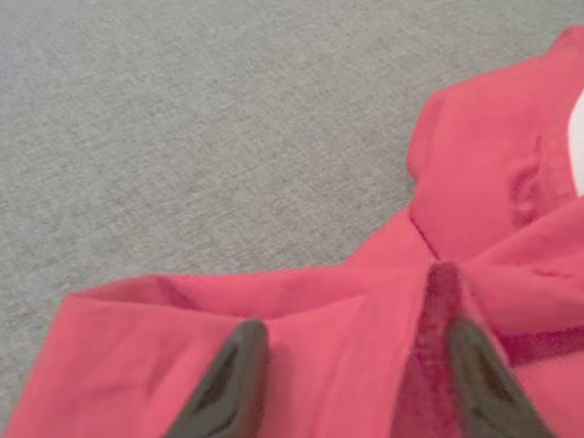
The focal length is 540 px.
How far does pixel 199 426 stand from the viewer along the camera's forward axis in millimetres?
79

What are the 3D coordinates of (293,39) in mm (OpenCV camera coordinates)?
(1, -81, 259)

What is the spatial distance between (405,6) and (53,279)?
21.4 centimetres

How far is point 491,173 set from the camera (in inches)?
6.10

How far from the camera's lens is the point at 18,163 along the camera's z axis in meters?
0.203

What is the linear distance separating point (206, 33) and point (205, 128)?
2.65 inches

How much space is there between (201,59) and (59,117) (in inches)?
2.52

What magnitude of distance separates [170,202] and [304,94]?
77mm

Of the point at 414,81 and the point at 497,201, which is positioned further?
the point at 414,81

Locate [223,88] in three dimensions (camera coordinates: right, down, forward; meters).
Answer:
(-0.027, -0.052, 0.232)

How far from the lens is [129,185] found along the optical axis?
0.640 ft

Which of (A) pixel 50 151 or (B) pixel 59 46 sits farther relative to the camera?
(B) pixel 59 46

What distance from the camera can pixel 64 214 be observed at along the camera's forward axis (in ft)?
0.611

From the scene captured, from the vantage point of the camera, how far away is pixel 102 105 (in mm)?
225

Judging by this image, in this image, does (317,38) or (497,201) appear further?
(317,38)

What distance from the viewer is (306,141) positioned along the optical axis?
0.212 m

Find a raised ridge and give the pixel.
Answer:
(435, 307)

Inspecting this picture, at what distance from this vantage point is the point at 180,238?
0.179 metres
